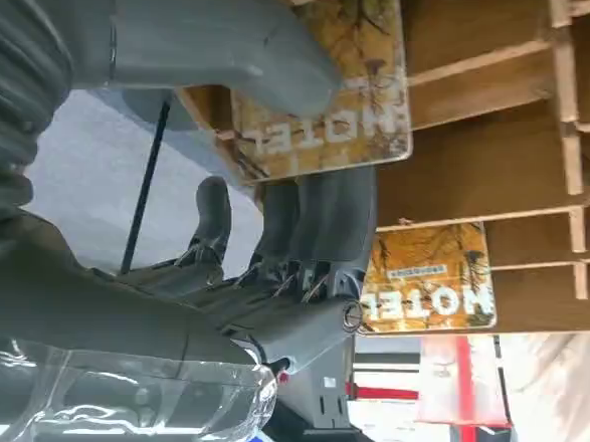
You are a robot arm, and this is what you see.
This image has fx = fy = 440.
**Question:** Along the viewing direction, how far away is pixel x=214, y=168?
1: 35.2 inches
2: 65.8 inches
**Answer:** 2

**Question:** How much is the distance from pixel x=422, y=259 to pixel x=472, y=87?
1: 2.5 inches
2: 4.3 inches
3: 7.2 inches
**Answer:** 1

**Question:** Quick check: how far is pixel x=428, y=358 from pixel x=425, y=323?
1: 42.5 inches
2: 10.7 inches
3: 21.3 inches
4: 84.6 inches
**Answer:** 2

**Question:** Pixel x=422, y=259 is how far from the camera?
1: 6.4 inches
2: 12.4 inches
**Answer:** 1

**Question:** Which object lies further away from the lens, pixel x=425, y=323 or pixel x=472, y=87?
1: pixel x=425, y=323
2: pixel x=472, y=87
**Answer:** 1

